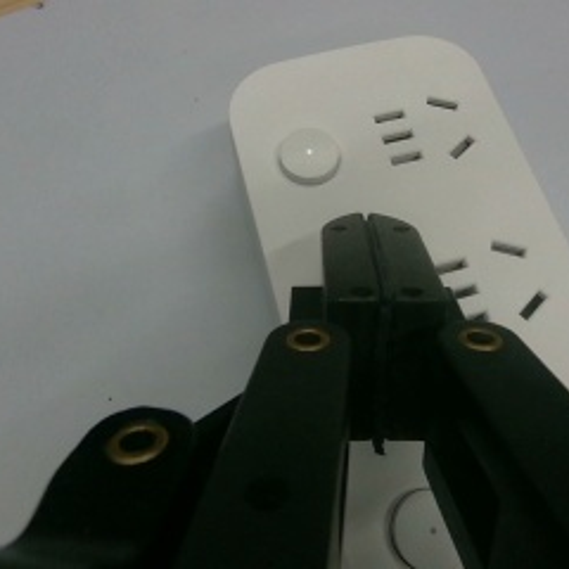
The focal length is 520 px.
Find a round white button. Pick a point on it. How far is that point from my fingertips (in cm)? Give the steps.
Where the fingertips would meet: at (352, 262), depth ≈ 10.8 cm
Round white button: at (309, 150), depth ≈ 12.6 cm
Forward = object depth − fingertip depth = 12.6 − 10.8 = 1.8 cm
Right of the fingertips ≈ -1.0 cm
Down from the fingertips ≈ -2.8 cm
Distance = √(forward² + right² + down²) = √(1.8² + (-1.0)² + (-2.8)²) = 3.5 cm
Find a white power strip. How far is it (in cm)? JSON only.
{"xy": [373, 133], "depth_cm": 13.0}
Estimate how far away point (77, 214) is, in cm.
15.3
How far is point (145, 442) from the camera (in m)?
0.062
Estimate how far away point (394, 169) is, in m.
0.126
